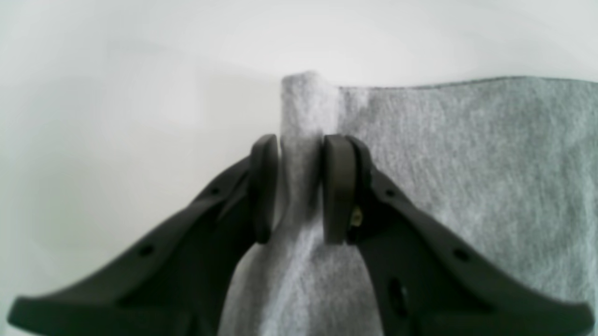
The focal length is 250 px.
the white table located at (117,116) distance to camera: 158 millimetres
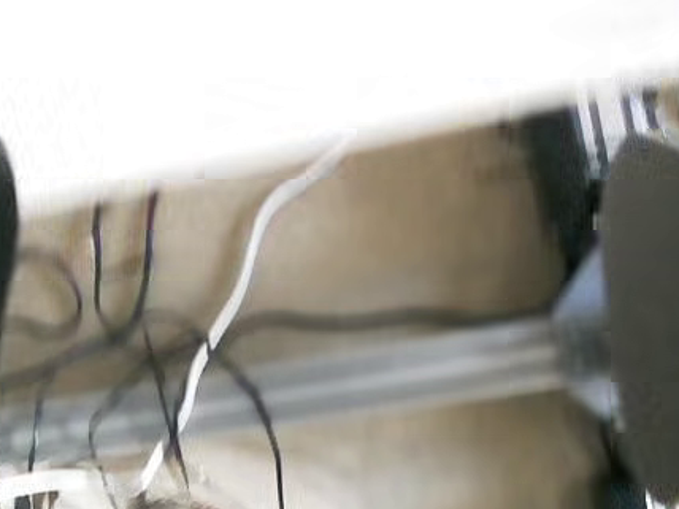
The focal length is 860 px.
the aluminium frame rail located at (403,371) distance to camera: 837 millimetres
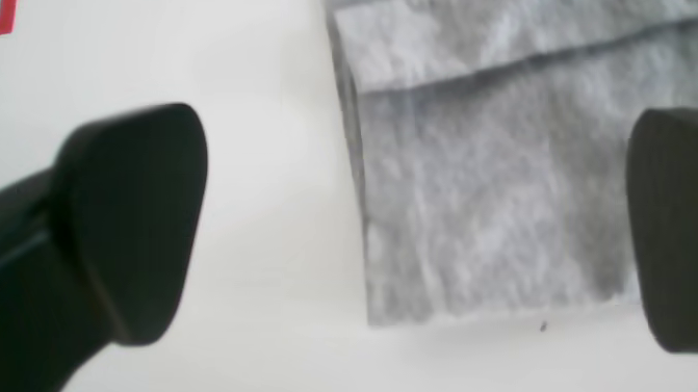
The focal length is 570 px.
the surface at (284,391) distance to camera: 191 millimetres
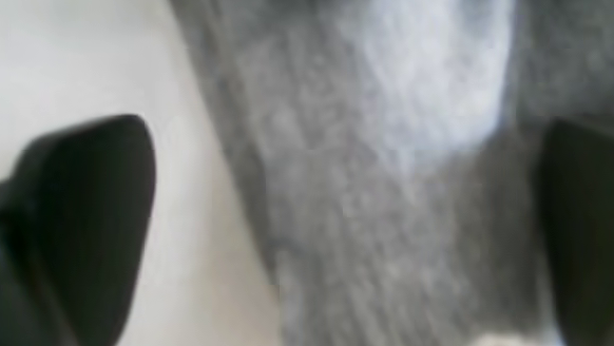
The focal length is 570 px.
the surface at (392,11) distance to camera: 109 millimetres
